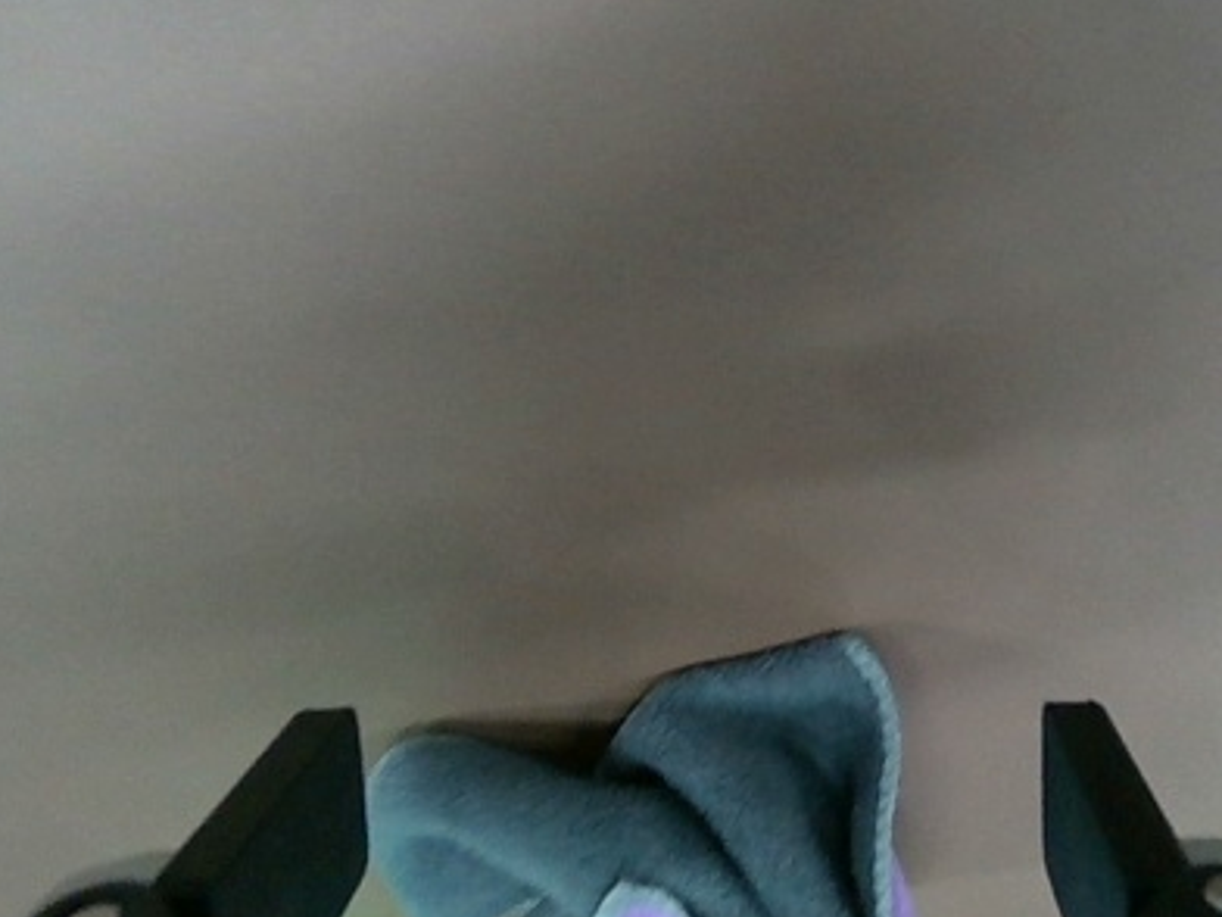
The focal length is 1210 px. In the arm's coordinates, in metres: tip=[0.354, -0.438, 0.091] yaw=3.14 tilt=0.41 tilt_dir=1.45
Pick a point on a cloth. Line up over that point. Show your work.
Cloth: pixel (721, 853)
Going straight down, the gripper lands at: (755, 312)
Gap right in the image ≈ -0.009 m
Gap up in the image ≈ -0.127 m
Image right, in the arm's axes = (cos(yaw), sin(yaw)) = (cos(3.14), sin(3.14)) = (-1.000, 0.002)
Image up, in the arm's axes = (-sin(yaw), cos(yaw)) = (-0.002, -1.000)
Move = gap right × image right + gap up × image up = -0.009 × (-1.000, 0.002) + (-0.127) × (-0.002, -1.000) = (0.009, 0.127) m
Target = tip + move = (0.354, -0.438) + (0.009, 0.127) = (0.363, -0.311) m
Distance to move = √(0.009² + 0.127²) = 0.127 m
Lined up already (within 0.02 m)? 0.127 ≥ 0.02, so no
